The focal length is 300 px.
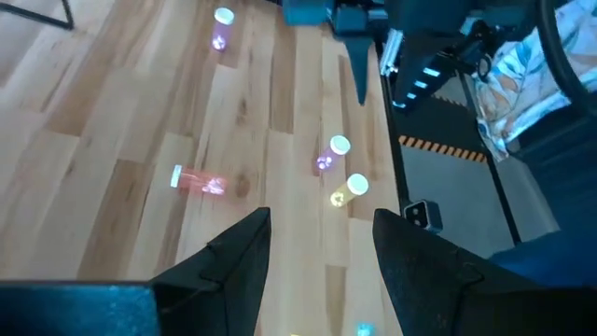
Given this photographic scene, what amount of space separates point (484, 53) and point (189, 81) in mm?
660

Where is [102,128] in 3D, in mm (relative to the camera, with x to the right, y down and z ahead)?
(-242, -52, 366)

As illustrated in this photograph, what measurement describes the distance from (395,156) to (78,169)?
46.0 centimetres

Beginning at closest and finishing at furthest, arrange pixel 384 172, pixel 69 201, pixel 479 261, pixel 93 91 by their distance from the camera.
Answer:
pixel 479 261
pixel 69 201
pixel 93 91
pixel 384 172

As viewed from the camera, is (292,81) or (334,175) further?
(292,81)

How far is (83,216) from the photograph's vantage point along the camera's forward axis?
31.9cm

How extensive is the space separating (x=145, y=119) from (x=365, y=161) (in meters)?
0.33

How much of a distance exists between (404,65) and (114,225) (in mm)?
333

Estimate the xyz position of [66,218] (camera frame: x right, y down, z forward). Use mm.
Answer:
(-244, 50, 312)

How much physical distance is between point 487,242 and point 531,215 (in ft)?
1.61

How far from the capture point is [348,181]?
1.298 feet

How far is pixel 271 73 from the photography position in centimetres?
50.7

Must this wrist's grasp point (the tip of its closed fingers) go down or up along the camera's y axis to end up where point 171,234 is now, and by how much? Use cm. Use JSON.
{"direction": "down", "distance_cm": 5.4}

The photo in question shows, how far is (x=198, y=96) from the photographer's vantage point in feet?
1.43

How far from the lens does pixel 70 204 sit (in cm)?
31.9

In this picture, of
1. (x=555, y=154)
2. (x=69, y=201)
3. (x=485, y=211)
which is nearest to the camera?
(x=69, y=201)

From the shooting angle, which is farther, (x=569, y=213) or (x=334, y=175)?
(x=569, y=213)

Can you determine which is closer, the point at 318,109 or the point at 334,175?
the point at 334,175

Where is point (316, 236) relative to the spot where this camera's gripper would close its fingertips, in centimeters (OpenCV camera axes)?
(1.2, 7.0, 30.0)

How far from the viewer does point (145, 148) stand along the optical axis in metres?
0.37

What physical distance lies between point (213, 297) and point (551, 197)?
8.340ft

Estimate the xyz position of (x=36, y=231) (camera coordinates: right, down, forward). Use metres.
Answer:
(-0.264, 0.060, 0.299)

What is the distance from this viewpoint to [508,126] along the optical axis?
2.13 meters

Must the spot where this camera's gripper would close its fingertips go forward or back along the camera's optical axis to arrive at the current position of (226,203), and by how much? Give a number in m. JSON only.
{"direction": "forward", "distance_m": 0.273}

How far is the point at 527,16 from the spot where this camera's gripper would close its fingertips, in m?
0.19

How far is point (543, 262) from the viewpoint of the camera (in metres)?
0.50

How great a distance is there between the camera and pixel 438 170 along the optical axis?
1.82 meters
